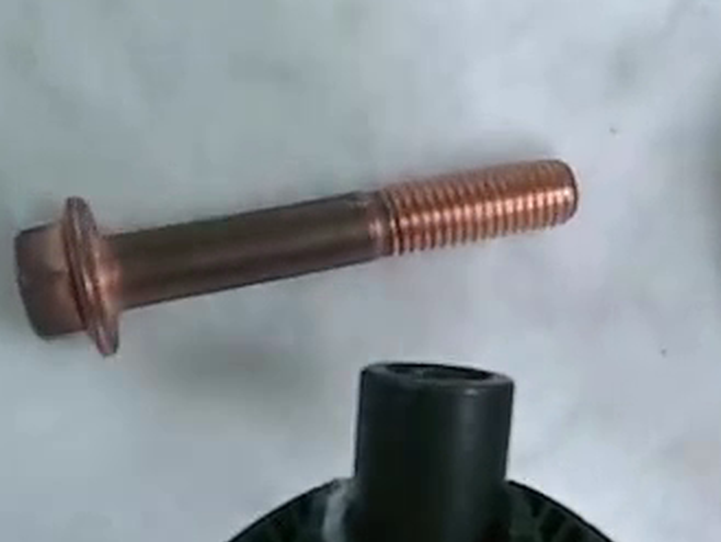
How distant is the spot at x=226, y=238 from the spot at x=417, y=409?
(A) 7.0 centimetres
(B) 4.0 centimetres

B

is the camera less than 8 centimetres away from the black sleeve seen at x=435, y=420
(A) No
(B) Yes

A

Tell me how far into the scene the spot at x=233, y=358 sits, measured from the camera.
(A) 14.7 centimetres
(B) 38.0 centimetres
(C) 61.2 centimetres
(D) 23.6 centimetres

A

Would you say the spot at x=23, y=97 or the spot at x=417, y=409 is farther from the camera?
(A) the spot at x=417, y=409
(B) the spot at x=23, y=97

B

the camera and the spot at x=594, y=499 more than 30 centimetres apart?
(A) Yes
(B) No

B

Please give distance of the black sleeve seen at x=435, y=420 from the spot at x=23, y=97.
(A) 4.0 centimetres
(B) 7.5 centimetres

B

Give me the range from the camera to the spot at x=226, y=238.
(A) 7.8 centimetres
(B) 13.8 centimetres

B

